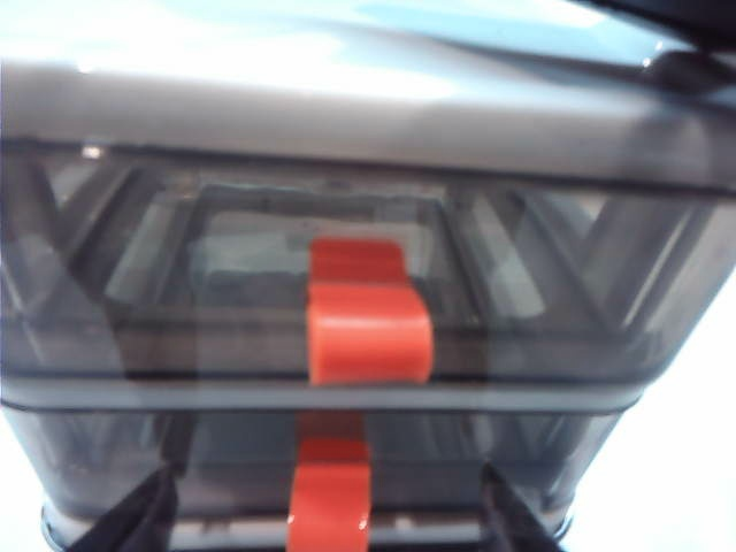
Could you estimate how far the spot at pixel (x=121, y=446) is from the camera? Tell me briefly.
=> About 10.1 centimetres.
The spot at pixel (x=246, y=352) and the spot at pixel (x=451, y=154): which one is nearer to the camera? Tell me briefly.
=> Closer: the spot at pixel (x=451, y=154)
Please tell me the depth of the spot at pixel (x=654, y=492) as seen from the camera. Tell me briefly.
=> It's about 20.2 centimetres away.
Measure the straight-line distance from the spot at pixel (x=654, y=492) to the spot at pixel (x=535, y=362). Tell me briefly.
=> About 15.0 centimetres, straight-line.
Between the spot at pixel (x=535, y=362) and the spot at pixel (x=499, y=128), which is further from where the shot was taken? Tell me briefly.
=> It's the spot at pixel (x=535, y=362).
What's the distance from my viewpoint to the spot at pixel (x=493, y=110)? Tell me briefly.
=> I'd estimate 6.3 centimetres.
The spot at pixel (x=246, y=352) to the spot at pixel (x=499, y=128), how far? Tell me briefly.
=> Estimated: 5.3 centimetres.
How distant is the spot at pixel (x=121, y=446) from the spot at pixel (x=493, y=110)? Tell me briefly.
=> About 9.1 centimetres apart.
